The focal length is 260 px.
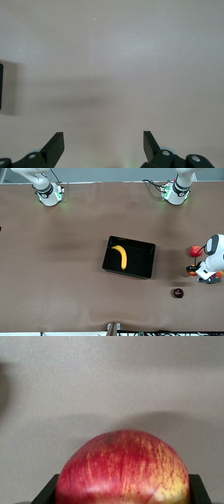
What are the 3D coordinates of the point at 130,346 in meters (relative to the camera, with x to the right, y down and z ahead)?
(0.014, -0.052, 0.183)

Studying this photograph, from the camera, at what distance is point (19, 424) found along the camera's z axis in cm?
21.6

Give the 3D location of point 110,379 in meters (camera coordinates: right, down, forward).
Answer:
(-0.001, -0.030, 0.193)

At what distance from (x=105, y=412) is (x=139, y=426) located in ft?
0.09

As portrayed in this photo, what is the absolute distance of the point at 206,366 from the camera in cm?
17.9

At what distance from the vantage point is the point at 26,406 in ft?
0.69

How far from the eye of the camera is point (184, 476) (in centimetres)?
13.1

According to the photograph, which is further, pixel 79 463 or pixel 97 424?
pixel 97 424

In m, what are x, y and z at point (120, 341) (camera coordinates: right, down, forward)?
(0.006, -0.056, 0.184)

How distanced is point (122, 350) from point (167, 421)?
62mm

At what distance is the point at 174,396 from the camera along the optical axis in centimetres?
18.9

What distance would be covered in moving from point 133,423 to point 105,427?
22 mm

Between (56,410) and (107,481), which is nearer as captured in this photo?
(107,481)

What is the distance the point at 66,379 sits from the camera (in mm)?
199

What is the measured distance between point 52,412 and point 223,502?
0.15m

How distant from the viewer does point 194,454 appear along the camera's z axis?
201 mm

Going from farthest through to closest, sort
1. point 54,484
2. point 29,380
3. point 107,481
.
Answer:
point 29,380 → point 54,484 → point 107,481

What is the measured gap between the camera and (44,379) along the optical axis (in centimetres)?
20.2

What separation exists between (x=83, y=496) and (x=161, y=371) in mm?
105

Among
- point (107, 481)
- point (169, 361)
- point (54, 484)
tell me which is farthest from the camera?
point (169, 361)

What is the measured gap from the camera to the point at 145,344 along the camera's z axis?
0.594 ft

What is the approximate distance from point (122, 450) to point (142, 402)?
75mm
